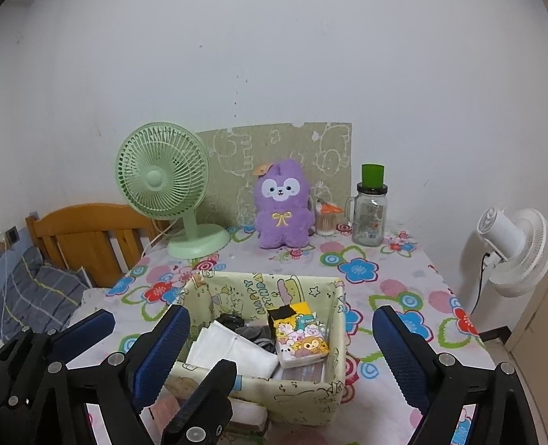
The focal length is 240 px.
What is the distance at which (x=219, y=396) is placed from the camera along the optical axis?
8.2 centimetres

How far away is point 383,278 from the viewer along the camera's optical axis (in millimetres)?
420

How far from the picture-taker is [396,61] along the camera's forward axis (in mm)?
484

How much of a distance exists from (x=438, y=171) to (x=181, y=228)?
801 millimetres

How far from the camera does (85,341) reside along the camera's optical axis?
103mm

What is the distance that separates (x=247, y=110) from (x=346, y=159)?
289 mm

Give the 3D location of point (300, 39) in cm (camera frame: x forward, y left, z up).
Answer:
(49.8, -6.3, 47.6)

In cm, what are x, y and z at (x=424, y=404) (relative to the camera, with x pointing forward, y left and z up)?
(5.1, -4.9, -5.8)

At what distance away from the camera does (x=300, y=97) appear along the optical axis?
1.850ft

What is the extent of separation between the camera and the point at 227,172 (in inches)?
25.94

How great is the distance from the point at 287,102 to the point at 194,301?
1.690 feet

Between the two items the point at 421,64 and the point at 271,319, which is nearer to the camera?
the point at 271,319

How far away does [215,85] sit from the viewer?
1.860 ft

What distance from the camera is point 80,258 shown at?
81.1 centimetres

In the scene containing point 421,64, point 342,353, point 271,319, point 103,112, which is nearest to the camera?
point 342,353

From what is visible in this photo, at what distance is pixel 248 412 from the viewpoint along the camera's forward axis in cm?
15.6

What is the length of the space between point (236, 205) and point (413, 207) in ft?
1.70

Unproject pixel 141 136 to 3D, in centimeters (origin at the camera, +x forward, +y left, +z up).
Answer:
(41.5, 26.5, 17.7)

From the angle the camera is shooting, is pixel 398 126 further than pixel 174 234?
No

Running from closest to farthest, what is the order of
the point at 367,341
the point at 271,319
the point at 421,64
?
the point at 271,319 < the point at 367,341 < the point at 421,64

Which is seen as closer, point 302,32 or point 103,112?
point 302,32

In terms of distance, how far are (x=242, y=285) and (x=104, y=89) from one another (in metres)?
0.79

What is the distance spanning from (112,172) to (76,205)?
253mm
